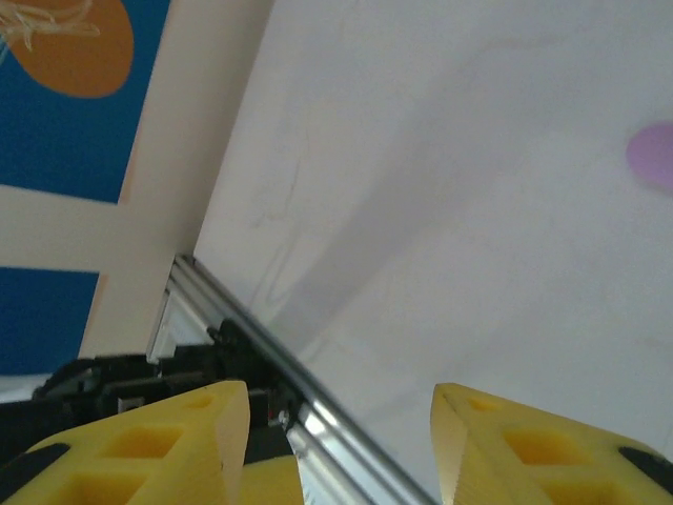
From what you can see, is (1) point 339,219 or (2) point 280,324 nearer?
(1) point 339,219

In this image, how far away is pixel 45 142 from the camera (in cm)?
57.8

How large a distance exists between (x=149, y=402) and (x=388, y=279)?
1.031ft

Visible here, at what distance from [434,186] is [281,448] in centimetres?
33.4

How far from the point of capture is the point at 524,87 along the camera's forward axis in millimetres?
370

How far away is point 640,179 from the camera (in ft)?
0.999

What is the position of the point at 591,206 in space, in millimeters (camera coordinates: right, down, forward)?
(204, -36, 325)

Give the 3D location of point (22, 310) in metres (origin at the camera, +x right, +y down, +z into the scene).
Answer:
(-0.494, 0.092, 0.648)

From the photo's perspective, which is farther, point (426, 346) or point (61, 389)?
point (426, 346)

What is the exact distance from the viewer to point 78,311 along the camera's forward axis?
2.319 ft

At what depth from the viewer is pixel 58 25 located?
0.538m

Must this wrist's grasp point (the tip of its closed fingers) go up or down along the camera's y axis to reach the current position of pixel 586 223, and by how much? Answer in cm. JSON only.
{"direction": "up", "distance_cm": 5.7}

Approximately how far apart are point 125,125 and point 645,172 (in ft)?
2.166

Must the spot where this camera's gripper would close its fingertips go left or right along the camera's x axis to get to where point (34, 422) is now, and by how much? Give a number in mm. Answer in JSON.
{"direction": "left", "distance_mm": 151}

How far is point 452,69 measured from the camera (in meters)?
0.422

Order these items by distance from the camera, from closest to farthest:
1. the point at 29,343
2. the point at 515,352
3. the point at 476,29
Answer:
the point at 515,352 → the point at 476,29 → the point at 29,343

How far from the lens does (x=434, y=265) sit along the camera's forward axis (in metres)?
0.414

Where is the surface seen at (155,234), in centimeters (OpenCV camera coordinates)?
(-32.2, -3.3, 73.9)

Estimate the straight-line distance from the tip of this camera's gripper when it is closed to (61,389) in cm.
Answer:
22.9

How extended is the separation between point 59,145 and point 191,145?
19.8cm

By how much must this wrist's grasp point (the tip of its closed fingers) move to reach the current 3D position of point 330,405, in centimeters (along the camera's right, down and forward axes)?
(-0.6, 14.8, 39.7)

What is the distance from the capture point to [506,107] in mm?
380

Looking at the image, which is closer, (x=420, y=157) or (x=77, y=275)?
(x=420, y=157)

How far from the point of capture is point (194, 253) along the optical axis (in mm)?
748

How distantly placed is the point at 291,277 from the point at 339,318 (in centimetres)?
10.0

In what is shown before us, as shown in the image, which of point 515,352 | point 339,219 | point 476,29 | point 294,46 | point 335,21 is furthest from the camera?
point 294,46

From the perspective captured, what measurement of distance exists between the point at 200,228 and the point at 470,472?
781mm
